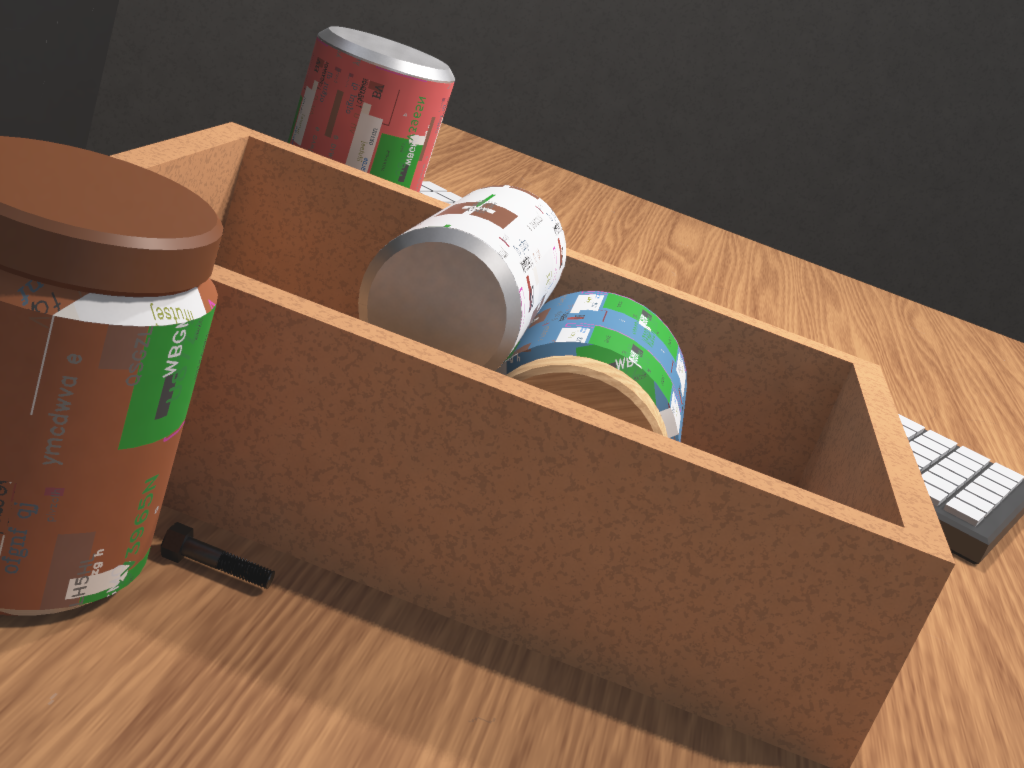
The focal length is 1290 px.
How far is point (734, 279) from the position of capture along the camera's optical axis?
38.75 inches

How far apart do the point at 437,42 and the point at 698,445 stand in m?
3.268

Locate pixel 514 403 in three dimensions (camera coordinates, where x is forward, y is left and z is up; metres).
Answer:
(0.371, -0.001, -0.006)

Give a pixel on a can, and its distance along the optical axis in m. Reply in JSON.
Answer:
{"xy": [468, 275], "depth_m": 0.404}

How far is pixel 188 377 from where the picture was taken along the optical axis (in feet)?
1.074

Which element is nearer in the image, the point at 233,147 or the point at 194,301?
the point at 194,301

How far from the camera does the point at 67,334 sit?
293mm

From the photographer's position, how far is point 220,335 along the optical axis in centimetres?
38.0

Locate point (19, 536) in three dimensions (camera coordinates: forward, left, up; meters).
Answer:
(0.311, 0.118, -0.037)

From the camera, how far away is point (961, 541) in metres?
0.590

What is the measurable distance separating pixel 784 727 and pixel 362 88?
333 millimetres

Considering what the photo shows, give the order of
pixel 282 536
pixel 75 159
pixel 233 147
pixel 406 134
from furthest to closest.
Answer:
1. pixel 406 134
2. pixel 233 147
3. pixel 282 536
4. pixel 75 159

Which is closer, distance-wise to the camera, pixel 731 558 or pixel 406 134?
pixel 731 558

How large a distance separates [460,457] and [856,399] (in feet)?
0.651

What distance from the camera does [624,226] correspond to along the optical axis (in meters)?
1.030

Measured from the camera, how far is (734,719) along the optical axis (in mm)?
390

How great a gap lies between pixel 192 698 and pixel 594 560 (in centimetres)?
12.3

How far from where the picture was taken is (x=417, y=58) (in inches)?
23.51
